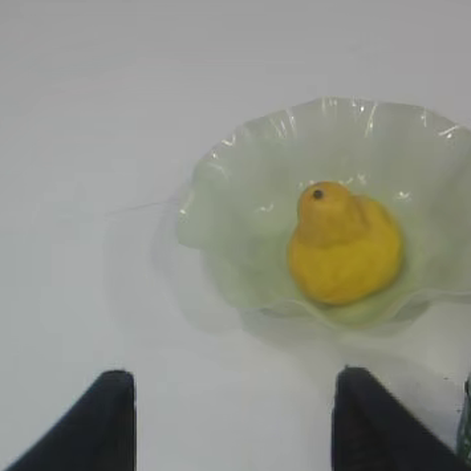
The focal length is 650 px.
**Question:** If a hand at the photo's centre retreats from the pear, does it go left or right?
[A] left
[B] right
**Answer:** A

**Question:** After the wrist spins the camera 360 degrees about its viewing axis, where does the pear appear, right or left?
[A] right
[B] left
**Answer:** A

